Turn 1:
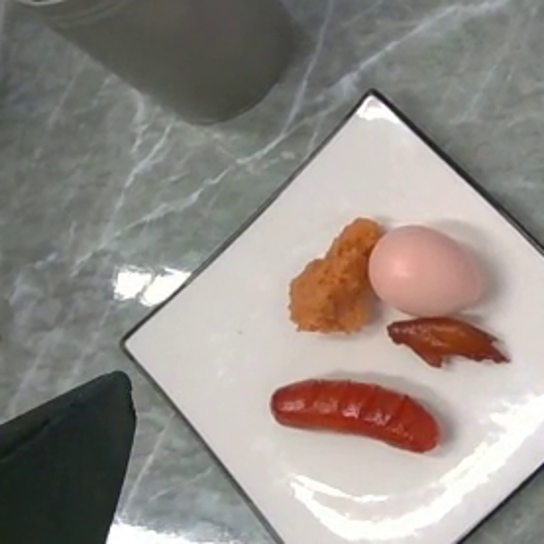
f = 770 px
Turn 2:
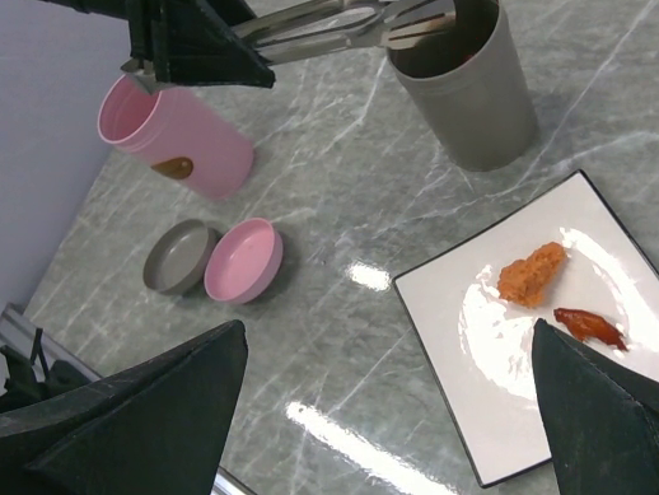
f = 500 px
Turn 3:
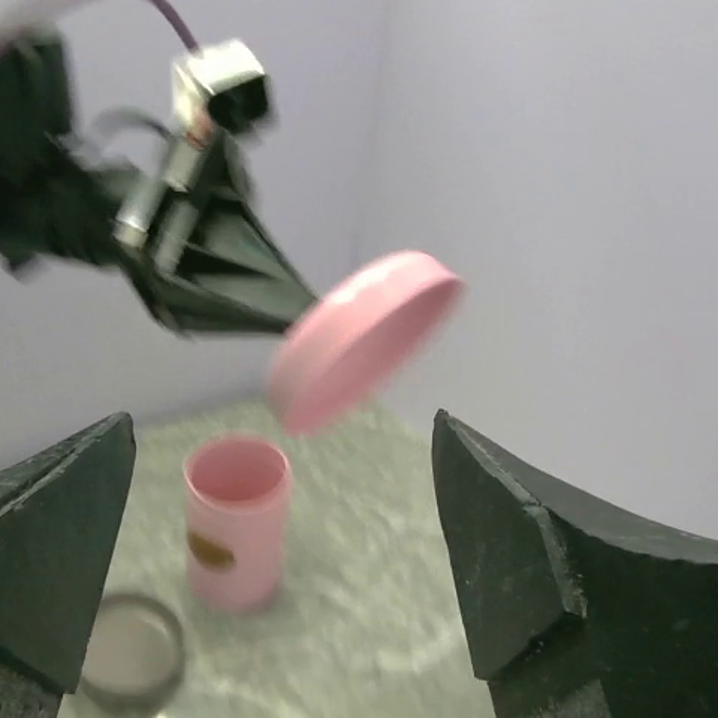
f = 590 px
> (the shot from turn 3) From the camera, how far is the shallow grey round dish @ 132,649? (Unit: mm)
574 millimetres.
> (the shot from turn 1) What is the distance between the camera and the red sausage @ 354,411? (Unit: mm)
408 millimetres.
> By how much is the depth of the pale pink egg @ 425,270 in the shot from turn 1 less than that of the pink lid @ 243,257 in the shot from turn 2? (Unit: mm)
236 millimetres.
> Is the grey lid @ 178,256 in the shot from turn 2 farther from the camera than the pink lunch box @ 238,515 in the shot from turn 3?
Yes.
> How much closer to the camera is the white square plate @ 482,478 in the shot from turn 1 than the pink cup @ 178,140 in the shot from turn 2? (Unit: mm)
183 millimetres.
